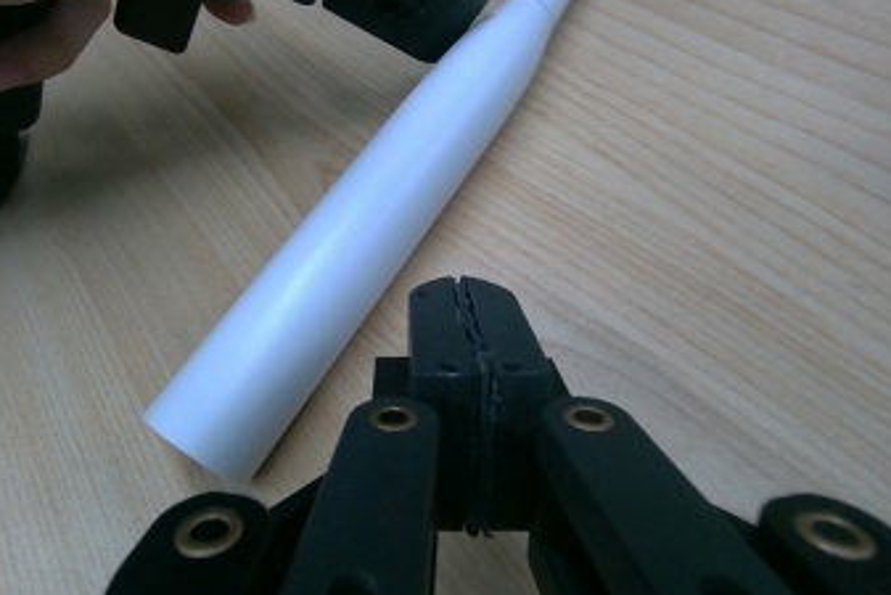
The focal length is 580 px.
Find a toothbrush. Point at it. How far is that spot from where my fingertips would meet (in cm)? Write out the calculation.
Where the fingertips would meet: pixel (454, 321), depth ≈ 11.2 cm
Toothbrush: pixel (313, 300), depth ≈ 12.1 cm
Ahead = object depth - fingertip depth = 12.1 - 11.2 = 0.9 cm
Right of the fingertips ≈ -2.9 cm
Down from the fingertips ≈ -0.4 cm
Straight-line distance = √(ahead² + right² + down²) = √(0.9² + (-2.9)² + (-0.4)²) = 3.1 cm
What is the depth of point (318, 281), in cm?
12.3
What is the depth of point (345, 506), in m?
0.06
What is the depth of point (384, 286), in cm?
13.5
